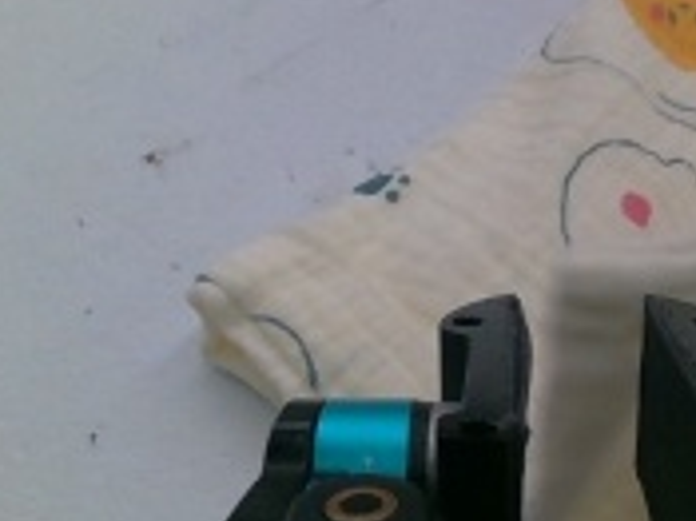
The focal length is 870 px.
Where along the depth axis is the surface at (165, 467), counting from the camera? Answer in a sentence.
In this image, the depth of the surface at (165, 467) is roughly 0.171 meters.
Guess how far the surface at (25, 355) is from the lens. Answer in a sentence.
The distance between the lens and the surface at (25, 355) is 0.199 meters.
How far does the camera sit from the surface at (268, 324)? Answer in a sentence.
In camera coordinates, the surface at (268, 324) has a depth of 0.182 meters.
Now find how far the surface at (268, 324) is from the surface at (165, 467). Answer in a sentence.
A straight line from the surface at (165, 467) to the surface at (268, 324) would be 0.034 meters long.
Give the depth of the surface at (272, 161) relative to the camera. Tell me briefly.
The surface at (272, 161) sits 0.237 meters from the camera.
